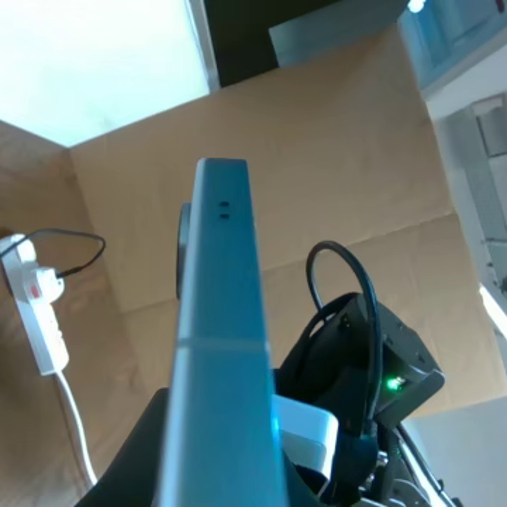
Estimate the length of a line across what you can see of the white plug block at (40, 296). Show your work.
Real span ~ 19.4 cm
Edge pixels: (22, 243), (65, 367)
Span in the image = sqrt((65 - 22)**2 + (367 - 243)**2) = 131 px
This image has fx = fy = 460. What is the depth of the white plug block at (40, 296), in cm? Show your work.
Distance = focal length * real span / span in the image = 460 * 19.4 / 131 = 68.1 cm
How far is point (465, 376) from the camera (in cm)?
98.7
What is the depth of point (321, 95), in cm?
97.8
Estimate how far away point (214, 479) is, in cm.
5.7
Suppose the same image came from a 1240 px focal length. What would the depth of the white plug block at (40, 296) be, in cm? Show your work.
Distance = focal length * real span / span in the image = 1240 * 19.4 / 131 = 183.6 cm
